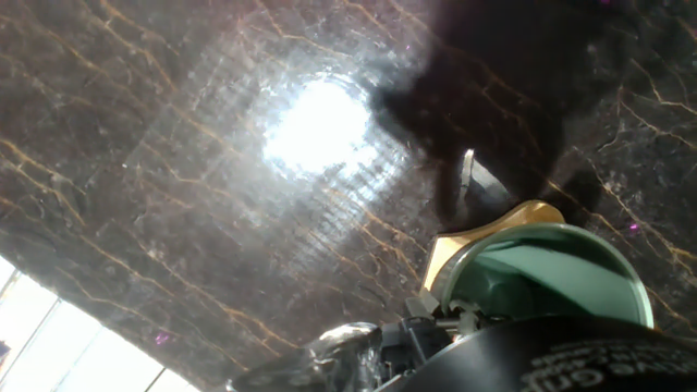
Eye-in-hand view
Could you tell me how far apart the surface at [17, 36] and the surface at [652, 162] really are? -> 20.2 in
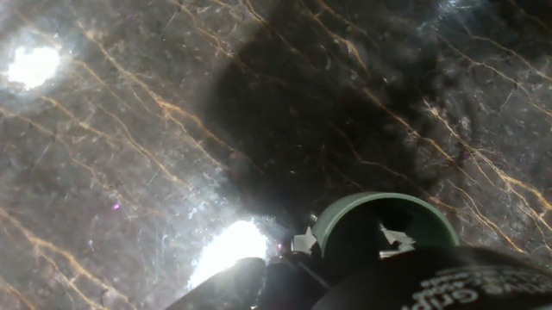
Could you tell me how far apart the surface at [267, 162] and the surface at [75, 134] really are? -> 6.2 in
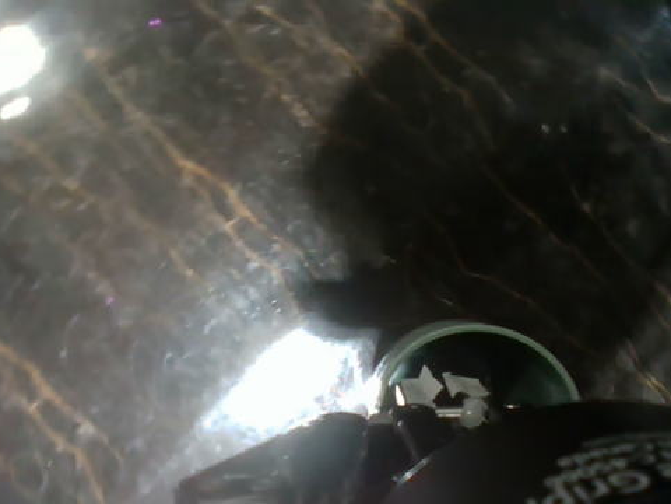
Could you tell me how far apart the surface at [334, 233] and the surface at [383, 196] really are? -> 1.4 in
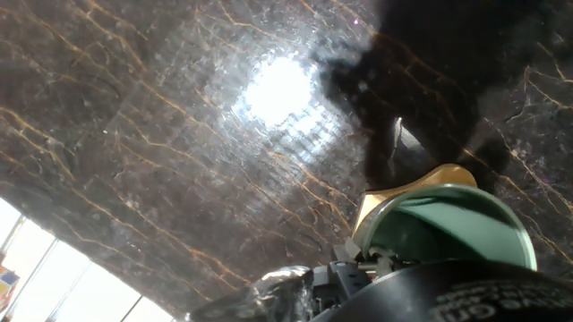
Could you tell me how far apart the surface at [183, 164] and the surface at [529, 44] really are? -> 13.3 in
